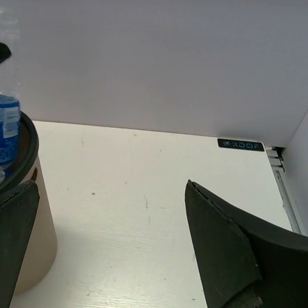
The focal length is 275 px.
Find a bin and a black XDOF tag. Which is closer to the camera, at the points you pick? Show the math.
Bin: pixel (35, 244), depth ≈ 39.8 cm
Black XDOF tag: pixel (240, 144), depth ≈ 67.8 cm
Compare the depths: 39.8 < 67.8
Closer: bin
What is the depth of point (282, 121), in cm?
64.1
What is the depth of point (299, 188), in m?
0.606
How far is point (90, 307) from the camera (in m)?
0.417
